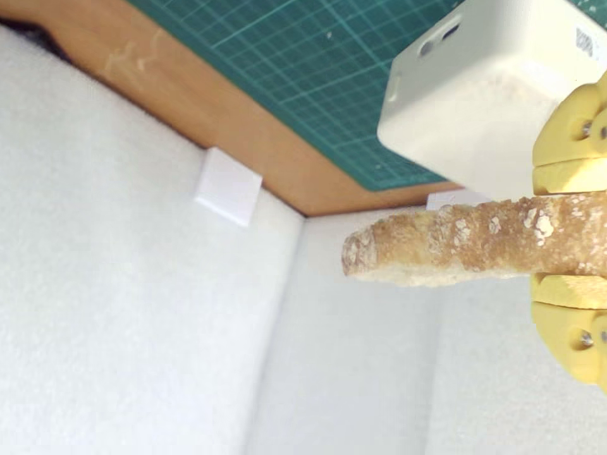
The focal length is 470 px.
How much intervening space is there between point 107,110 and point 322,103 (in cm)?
22.0

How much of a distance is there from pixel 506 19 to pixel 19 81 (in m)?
0.393

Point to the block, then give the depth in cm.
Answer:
[477, 107], 27.3 cm

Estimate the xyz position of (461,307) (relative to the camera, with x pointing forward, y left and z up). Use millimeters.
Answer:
(459, -152, -77)

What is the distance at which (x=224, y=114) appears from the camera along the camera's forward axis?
18.69 inches

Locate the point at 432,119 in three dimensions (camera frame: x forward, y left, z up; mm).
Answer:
(294, -79, 66)

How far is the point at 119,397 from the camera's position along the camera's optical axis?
0.460 metres

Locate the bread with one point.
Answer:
(495, 241)

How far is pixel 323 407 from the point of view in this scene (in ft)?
1.706

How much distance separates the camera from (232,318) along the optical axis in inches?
22.17

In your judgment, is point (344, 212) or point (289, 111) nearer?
point (289, 111)

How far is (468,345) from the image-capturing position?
0.441 m

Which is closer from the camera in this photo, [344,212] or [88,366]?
[88,366]

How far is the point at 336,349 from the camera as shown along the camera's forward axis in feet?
1.768

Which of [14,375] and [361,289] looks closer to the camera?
[14,375]

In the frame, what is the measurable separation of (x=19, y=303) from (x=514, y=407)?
434mm

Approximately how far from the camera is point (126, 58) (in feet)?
1.394

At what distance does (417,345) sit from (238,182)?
0.275 metres

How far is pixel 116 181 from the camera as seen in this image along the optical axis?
469mm
